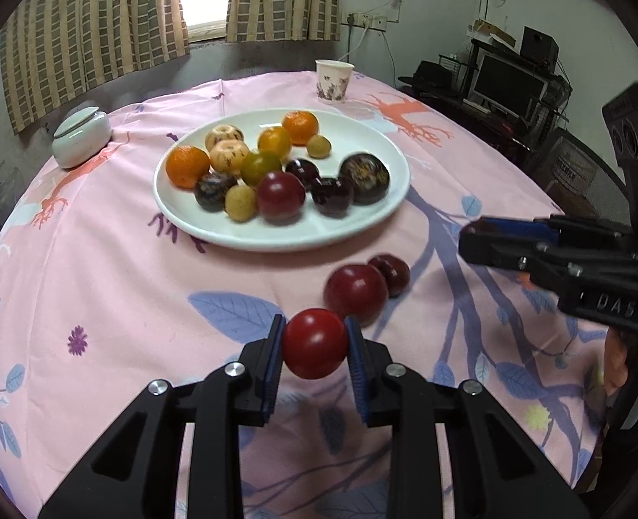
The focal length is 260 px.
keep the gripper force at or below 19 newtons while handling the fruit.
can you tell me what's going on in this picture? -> a black robot gripper is at a round fruit on a table with a patterned pink cloth, with a plate of assorted fruit behind it and a computer monitor in the background.
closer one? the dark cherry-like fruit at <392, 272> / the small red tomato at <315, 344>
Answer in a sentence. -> The closer one is the small red tomato.
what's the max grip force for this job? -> 19 newtons
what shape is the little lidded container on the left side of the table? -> it's rounded and squat, like a small pot.
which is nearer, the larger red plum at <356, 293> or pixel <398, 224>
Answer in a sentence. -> The larger red plum at <356, 293> is nearer.
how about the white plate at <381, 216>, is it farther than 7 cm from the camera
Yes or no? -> yes
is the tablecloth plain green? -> no, it's pink with a pattern of branches, leaves and coral-like shapes.
